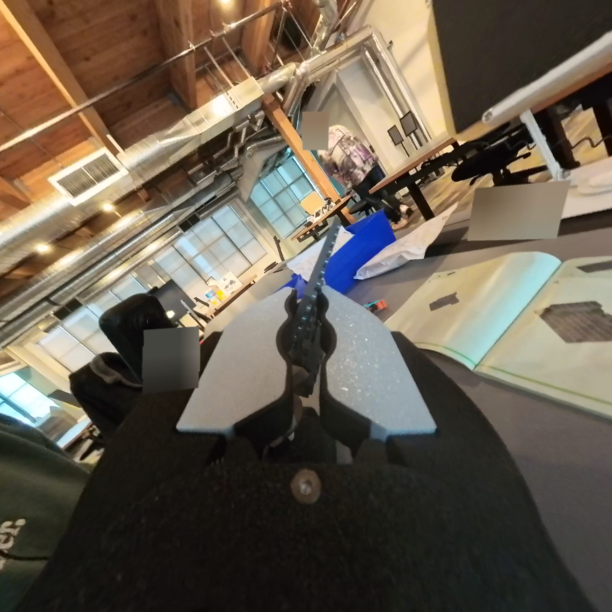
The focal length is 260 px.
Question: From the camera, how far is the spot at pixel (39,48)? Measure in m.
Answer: approx. 1.9 m

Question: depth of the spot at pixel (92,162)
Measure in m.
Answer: approx. 2.8 m

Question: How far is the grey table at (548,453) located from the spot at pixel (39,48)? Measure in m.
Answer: approx. 3.5 m

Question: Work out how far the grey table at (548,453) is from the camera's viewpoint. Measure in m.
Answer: approx. 0.2 m

